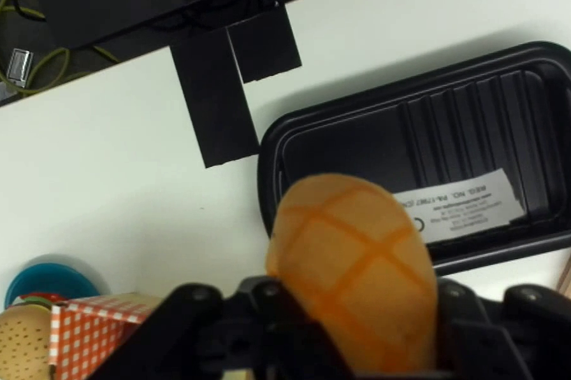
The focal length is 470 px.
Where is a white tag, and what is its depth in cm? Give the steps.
Location: (462, 208)
Endpoints: (454, 183), (466, 235)
Size in pixels = √((466 - 454)² + (235 - 183)²) = 53 px
Actual size ≈ 4.3 cm
Distance from the camera = focal length · actual size / size in pixels = 470 · 4.3 / 53 = 38.1 cm
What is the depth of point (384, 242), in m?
0.130
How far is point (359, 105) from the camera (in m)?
0.349
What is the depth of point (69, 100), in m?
0.411
